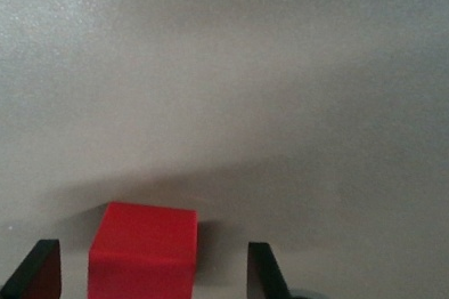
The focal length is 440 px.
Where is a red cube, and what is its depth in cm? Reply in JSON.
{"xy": [141, 277], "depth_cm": 14.6}
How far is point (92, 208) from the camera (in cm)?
17.4
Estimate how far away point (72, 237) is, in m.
0.178
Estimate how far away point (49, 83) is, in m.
0.162
